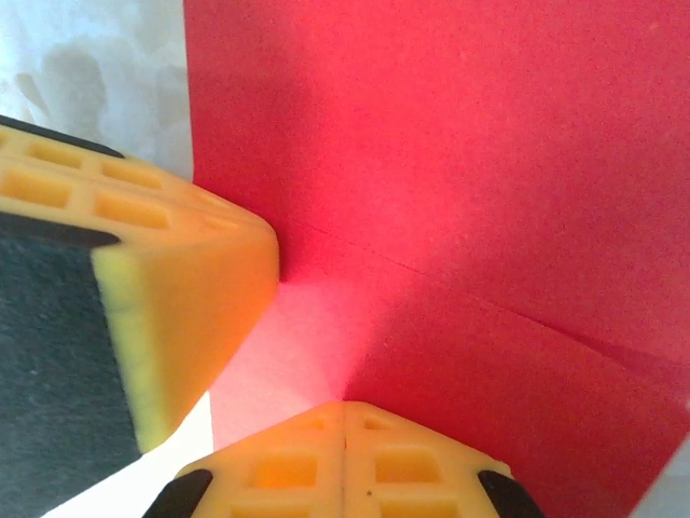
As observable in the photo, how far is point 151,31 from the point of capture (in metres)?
0.09

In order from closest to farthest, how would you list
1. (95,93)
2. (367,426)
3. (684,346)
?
1. (684,346)
2. (367,426)
3. (95,93)

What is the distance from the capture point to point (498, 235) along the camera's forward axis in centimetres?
6.4

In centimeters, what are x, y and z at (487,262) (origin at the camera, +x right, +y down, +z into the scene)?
(2.2, 0.0, 6.6)

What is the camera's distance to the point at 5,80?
11.9cm

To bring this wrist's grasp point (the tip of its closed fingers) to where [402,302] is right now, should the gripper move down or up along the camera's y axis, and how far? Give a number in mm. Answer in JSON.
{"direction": "up", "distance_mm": 28}

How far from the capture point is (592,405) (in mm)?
65

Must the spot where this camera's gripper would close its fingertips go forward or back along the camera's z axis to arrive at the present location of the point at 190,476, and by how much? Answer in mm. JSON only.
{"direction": "back", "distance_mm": 32}

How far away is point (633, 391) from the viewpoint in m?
0.06

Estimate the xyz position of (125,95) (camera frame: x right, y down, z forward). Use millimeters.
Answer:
(-50, -38, 96)

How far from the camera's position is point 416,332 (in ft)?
0.25

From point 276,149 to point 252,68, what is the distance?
1.5 centimetres

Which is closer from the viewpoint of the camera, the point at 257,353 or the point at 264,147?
the point at 264,147

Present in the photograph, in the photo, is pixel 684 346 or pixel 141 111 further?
pixel 141 111

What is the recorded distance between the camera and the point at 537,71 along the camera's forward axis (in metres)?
0.06

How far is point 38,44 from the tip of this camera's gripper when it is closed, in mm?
120

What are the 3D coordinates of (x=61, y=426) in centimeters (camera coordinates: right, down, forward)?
(-3.7, 2.1, 5.4)

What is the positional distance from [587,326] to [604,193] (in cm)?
2.0

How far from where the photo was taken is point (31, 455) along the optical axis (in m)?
0.06

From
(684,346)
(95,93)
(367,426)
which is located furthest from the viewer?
(95,93)

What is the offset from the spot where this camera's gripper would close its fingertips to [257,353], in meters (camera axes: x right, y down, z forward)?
(-0.022, -0.014, 0.009)

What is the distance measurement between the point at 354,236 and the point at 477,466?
0.138 ft

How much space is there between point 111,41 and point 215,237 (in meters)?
0.06

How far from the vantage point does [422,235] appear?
0.228ft

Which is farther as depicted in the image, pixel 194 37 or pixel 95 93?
pixel 95 93

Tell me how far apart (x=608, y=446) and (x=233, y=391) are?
0.09 metres

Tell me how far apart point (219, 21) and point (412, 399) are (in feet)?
0.26
